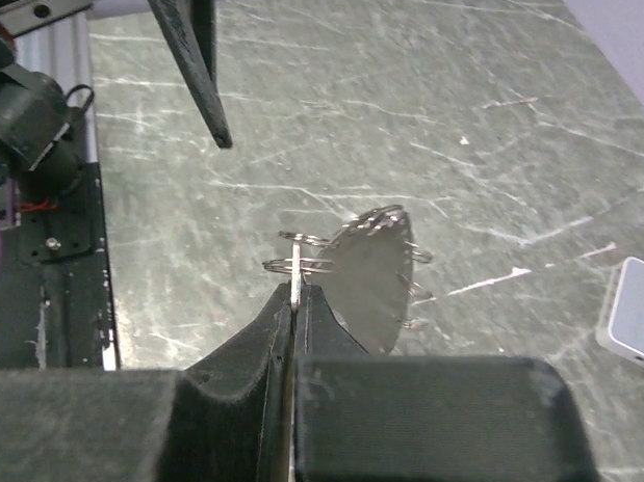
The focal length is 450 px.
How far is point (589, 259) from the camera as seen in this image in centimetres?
50.2

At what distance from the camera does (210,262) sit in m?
0.474

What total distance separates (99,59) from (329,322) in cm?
62.3

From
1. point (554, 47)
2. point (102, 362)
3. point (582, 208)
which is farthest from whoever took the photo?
point (554, 47)

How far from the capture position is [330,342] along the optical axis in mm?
92

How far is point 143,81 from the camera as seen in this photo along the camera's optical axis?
0.577m

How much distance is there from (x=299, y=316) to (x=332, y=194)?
414mm

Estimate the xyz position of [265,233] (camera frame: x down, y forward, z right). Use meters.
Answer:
(-0.008, 0.492, -0.061)

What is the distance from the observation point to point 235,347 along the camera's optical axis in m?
0.091

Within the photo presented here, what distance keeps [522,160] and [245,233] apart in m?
0.351

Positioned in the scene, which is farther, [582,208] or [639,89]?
[639,89]

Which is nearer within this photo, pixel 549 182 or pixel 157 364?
pixel 157 364

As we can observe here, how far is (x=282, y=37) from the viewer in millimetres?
624

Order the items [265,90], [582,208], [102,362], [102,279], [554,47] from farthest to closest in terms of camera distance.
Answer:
[554,47], [265,90], [582,208], [102,279], [102,362]

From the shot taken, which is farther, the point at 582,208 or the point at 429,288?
the point at 582,208

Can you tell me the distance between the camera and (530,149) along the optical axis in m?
0.566

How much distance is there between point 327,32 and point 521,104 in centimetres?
28.4

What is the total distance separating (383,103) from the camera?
58.4 centimetres

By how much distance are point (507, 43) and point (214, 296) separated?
54.3cm

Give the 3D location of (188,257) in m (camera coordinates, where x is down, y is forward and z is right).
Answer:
(0.017, 0.475, -0.141)

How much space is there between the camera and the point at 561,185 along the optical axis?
544 millimetres

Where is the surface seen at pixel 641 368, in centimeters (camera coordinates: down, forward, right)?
(12.8, 45.2, 32.1)

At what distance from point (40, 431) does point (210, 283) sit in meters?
0.445
